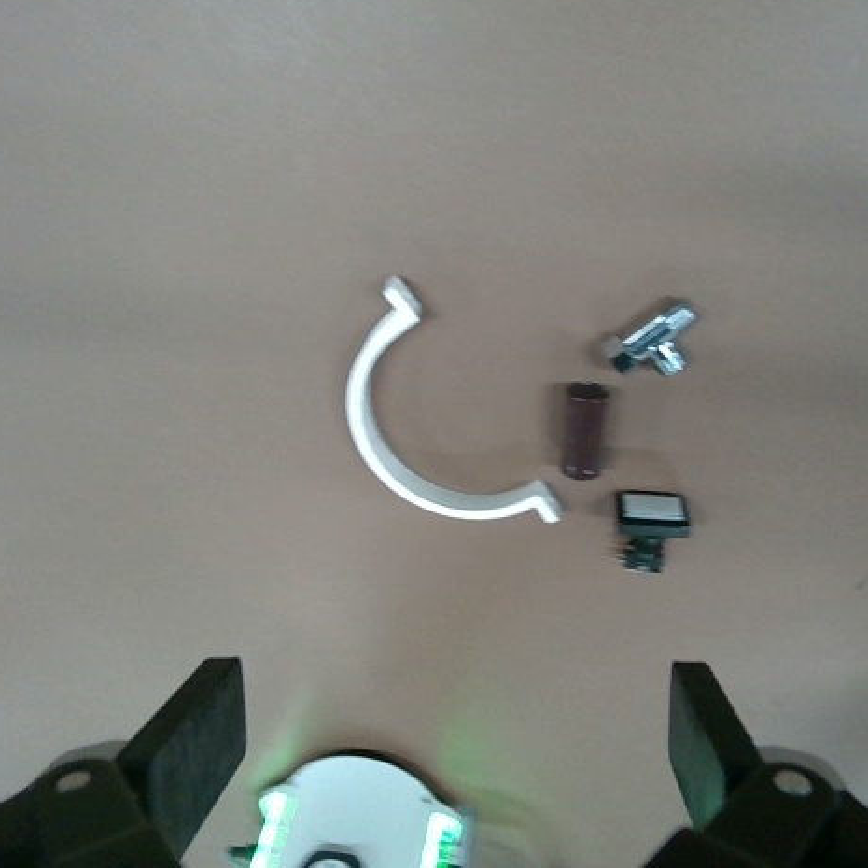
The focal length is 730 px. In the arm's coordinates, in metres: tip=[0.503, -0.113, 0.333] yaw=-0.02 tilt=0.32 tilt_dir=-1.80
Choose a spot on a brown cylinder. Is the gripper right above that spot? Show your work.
Brown cylinder: pixel (585, 396)
Going straight down, the gripper lands at: (520, 318)
Offset right in the image ≈ 0.043 m
Offset up in the image ≈ -0.047 m
Image right, in the arm's axes = (cos(yaw), sin(yaw)) = (cos(-0.02), sin(-0.02)) = (1.000, -0.020)
Image up, in the arm's axes = (-sin(yaw), cos(yaw)) = (0.020, 1.000)
Move = offset right · image right + offset up · image up = 0.043 · (1.000, -0.020) + (-0.047) · (0.020, 1.000) = (0.042, -0.048) m
New position = tip + move = (0.503, -0.113) + (0.042, -0.048) = (0.545, -0.161) m
Length of the move = √(0.042² + (-0.048)²) = 0.064 m
Lined up (within 0.02 m)? 0.064 ≥ 0.02, so no
